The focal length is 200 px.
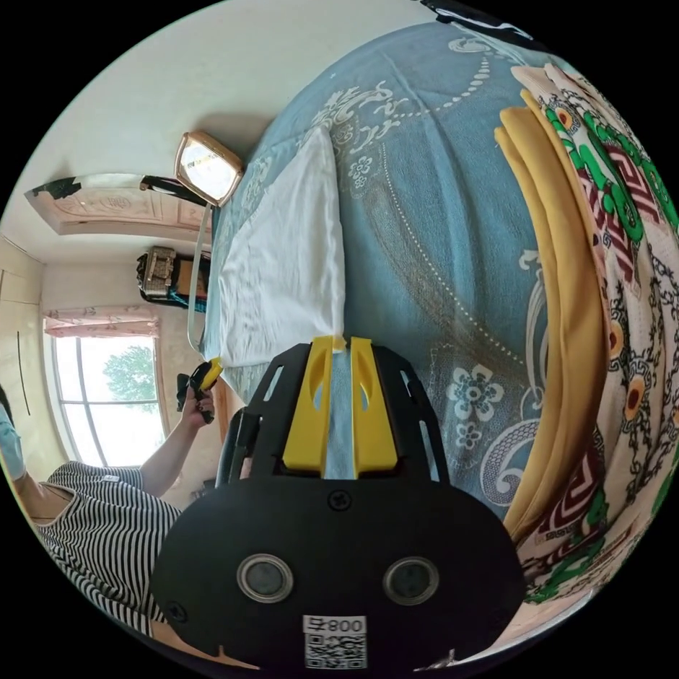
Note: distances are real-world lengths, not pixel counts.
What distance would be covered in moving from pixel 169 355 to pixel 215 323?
3.323 metres

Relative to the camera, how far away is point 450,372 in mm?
176

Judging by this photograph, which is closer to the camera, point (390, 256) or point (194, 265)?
point (390, 256)

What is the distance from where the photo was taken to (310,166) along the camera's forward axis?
0.343 m

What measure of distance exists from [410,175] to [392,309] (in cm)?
18.2

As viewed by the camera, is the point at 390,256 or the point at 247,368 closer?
the point at 390,256

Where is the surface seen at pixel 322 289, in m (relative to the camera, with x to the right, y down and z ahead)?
(-0.025, -0.074, 0.296)

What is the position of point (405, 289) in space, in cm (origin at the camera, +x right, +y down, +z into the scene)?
(7.3, -5.6, 21.6)

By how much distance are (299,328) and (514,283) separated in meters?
0.316

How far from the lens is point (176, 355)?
3.188 metres

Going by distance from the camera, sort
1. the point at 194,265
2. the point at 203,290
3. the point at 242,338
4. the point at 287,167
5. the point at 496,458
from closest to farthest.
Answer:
1. the point at 496,458
2. the point at 287,167
3. the point at 242,338
4. the point at 194,265
5. the point at 203,290

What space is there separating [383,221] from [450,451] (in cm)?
28.0

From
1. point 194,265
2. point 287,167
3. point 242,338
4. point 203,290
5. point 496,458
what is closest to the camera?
point 496,458

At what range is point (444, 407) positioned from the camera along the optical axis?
176 mm

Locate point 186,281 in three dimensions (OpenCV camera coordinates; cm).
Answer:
(-240.0, -92.2, 258.2)

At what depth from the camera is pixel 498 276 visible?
144 mm

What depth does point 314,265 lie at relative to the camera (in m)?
0.311

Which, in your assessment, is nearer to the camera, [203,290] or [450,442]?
[450,442]

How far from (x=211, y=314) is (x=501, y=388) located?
4.500ft

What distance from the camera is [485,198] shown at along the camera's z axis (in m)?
0.143

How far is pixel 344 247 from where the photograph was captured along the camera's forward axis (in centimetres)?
28.9

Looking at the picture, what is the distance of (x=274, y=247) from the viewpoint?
0.451m

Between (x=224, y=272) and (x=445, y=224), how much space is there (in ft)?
3.104
